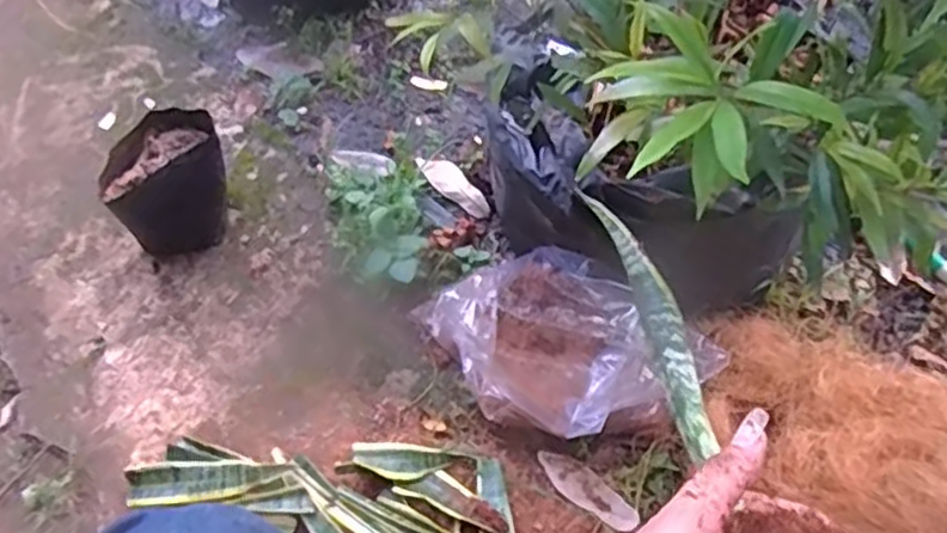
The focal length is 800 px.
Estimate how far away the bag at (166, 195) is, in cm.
99.1
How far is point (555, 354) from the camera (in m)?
0.81
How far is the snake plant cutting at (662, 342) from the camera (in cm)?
40.4
